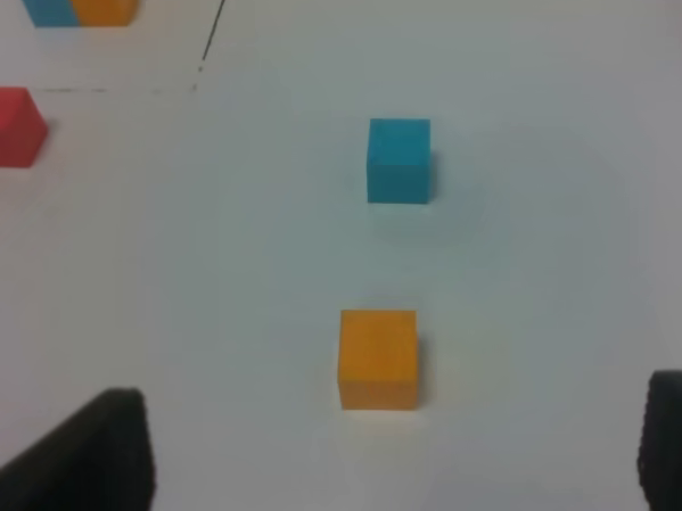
Operator: Check: the cyan-blue cube at pixel [399, 162] lies to the left of the end effector?
(1) Yes (2) No
Robot: (2) No
Operator: How much reach is still needed along the approach axis to get level with the red cube at pixel [21, 128]?
(1) 31.6cm (2) 49.4cm
Robot: (1) 31.6cm
Operator: Question for the scene: gripper goes 20cm ahead in its facing direction — is the cyan-blue cube at pixel [399, 162] still beyond it?
(1) No (2) Yes
Robot: (2) Yes
Operator: Should the end effector go left or right so it's aligned with the red cube at pixel [21, 128]?
(1) left (2) right
Robot: (1) left
Operator: Looking at this frame, how far are the fingertips from the orange cube at pixel [378, 357]?
(1) 82.0cm (2) 40.6cm (3) 20.1cm
Robot: (3) 20.1cm
